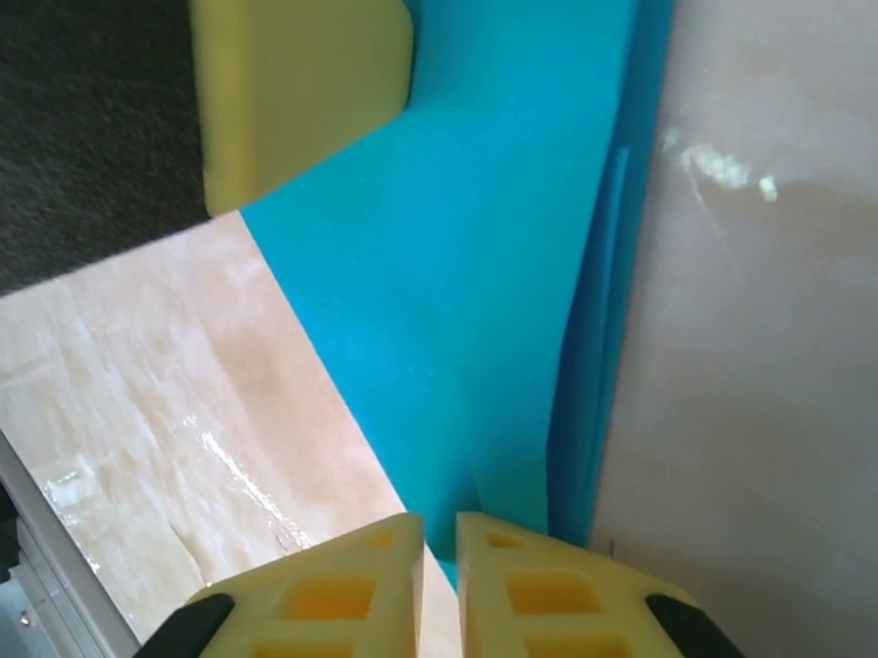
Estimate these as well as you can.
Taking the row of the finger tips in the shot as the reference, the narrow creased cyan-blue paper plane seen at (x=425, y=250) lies above it.
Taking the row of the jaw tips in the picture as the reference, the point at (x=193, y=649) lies below it.
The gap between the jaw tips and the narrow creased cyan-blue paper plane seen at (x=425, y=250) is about 4.9 centimeters.
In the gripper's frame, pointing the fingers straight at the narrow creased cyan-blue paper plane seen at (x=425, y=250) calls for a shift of 0.3 centimeters to the left and 4.8 centimeters up.
